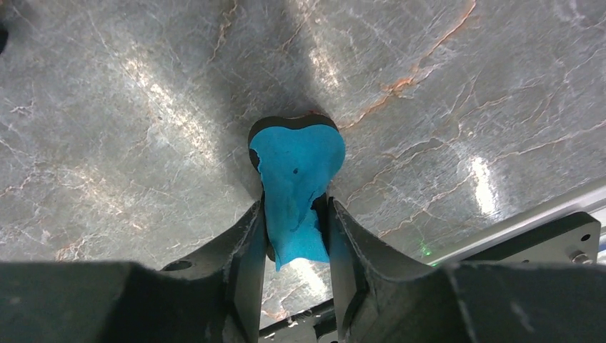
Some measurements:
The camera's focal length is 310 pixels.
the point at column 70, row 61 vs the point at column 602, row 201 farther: The point at column 602, row 201
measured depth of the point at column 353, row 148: 5.8 inches
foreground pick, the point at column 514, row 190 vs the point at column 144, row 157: The point at column 144, row 157
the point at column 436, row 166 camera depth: 6.3 inches
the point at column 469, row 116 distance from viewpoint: 5.8 inches
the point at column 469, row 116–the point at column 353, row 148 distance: 2.3 inches
